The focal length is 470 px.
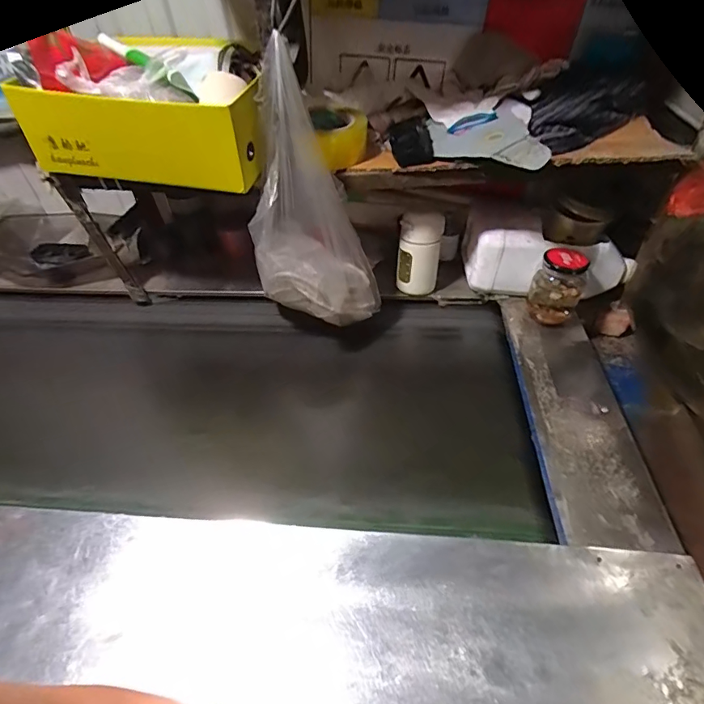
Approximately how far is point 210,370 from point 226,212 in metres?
0.378

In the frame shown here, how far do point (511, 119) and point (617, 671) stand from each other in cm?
69.8

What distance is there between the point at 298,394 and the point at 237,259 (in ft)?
1.387

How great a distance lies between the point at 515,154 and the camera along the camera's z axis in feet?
2.114

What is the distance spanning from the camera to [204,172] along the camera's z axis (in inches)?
33.23

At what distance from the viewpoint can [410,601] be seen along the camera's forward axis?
492 millimetres

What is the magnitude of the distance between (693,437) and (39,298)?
1214mm

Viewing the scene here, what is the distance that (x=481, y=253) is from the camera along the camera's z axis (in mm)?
854

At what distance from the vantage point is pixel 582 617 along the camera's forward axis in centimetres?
47.0

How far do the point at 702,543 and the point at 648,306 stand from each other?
38.8 cm

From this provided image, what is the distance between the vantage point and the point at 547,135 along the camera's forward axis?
677 mm

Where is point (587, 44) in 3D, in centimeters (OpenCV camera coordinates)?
(40.0, -52.2, 79.4)

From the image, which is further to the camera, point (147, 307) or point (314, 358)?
point (147, 307)

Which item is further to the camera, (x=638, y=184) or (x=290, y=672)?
(x=638, y=184)

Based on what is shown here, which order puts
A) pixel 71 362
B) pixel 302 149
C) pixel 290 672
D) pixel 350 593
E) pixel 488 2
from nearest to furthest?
pixel 290 672 → pixel 350 593 → pixel 302 149 → pixel 488 2 → pixel 71 362

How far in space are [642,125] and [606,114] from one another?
3.25 inches

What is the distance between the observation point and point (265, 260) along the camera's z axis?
2.446 ft

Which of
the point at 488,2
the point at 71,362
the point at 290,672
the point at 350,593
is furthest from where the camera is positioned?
the point at 71,362

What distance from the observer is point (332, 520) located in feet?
1.884

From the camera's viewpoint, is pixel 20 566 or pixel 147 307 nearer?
pixel 20 566

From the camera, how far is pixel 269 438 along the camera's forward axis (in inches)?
32.99

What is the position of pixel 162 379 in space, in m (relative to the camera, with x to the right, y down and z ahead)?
(-0.369, 0.054, 0.908)

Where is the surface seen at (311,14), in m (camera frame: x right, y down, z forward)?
(-0.071, -0.601, 0.833)
